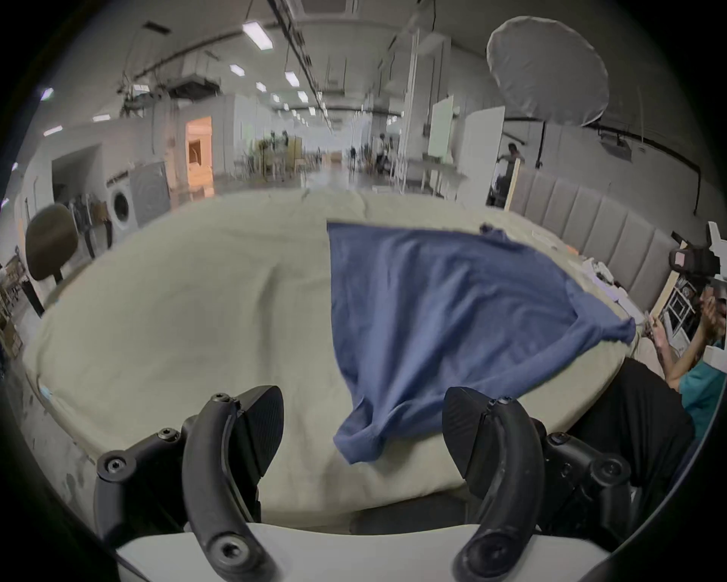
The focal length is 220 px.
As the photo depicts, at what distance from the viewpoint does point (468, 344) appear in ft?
0.706

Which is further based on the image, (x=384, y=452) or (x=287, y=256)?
(x=287, y=256)

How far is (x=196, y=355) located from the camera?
16.3 cm

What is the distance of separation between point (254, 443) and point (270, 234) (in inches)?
17.00

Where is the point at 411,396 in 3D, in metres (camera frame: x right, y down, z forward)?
(0.039, 0.086, 0.160)

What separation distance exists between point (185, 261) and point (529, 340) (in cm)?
57.5

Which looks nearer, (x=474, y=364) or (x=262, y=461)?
(x=262, y=461)

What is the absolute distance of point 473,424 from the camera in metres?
0.073

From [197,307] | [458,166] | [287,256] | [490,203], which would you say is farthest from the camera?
[458,166]

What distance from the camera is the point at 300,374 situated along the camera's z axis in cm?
17.1

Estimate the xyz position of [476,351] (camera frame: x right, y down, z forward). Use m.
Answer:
(0.123, 0.064, 0.208)

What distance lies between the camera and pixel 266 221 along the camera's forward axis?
49.9 cm

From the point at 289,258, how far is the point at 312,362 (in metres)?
0.215

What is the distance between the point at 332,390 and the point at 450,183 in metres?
4.343

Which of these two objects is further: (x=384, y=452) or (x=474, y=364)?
(x=474, y=364)

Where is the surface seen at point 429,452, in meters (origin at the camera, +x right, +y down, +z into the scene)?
(0.048, 0.116, 0.122)

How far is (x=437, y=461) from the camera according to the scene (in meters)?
0.117

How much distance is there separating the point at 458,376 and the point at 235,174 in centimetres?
726.2

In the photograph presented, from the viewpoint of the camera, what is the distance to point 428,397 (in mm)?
160

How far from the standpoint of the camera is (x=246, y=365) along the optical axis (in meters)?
0.169

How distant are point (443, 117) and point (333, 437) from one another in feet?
16.071

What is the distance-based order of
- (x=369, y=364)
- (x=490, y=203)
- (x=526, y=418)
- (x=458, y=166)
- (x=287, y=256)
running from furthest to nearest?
(x=458, y=166) → (x=490, y=203) → (x=287, y=256) → (x=369, y=364) → (x=526, y=418)

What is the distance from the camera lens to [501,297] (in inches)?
11.86
